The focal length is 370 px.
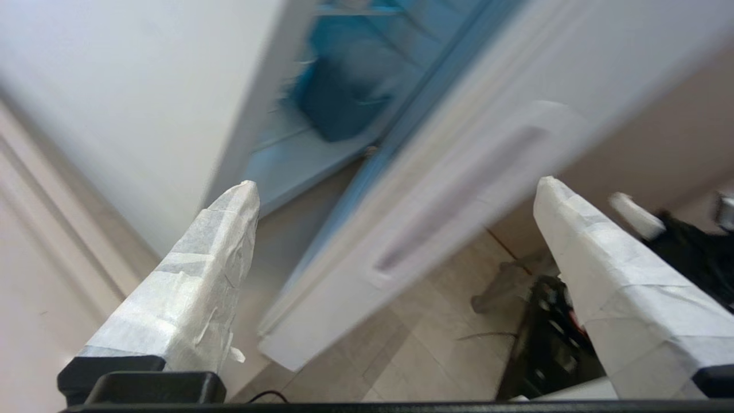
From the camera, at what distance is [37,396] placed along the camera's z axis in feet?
0.829

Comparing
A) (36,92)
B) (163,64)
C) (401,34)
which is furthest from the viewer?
(401,34)

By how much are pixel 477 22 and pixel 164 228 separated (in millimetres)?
398

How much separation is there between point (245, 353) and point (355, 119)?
0.304 metres

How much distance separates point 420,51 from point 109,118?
361 millimetres

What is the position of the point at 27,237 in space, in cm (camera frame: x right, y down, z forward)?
(-26.9, 2.0, 29.7)

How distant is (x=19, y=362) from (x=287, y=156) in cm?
29.2

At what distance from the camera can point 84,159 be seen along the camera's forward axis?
1.031 feet

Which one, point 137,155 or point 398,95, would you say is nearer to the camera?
point 137,155

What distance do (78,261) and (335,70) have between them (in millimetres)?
312

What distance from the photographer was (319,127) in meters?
0.479

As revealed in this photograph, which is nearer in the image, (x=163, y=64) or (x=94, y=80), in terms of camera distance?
(x=163, y=64)

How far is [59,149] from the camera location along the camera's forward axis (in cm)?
32.9

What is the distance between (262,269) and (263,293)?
0.088 feet

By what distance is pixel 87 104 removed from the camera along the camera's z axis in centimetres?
27.5

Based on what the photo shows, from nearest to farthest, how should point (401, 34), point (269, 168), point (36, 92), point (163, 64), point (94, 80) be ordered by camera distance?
point (163, 64)
point (94, 80)
point (36, 92)
point (269, 168)
point (401, 34)

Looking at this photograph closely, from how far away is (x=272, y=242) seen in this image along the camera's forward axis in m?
0.427

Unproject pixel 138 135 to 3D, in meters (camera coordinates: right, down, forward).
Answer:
(-0.158, -0.053, 0.260)

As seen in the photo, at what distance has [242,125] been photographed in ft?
0.724

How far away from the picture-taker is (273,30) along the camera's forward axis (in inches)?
6.83

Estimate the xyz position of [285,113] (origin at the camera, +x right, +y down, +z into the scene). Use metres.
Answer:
(-0.105, -0.128, 0.489)

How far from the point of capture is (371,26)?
0.490 meters

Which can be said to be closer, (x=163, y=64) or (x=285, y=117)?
(x=163, y=64)
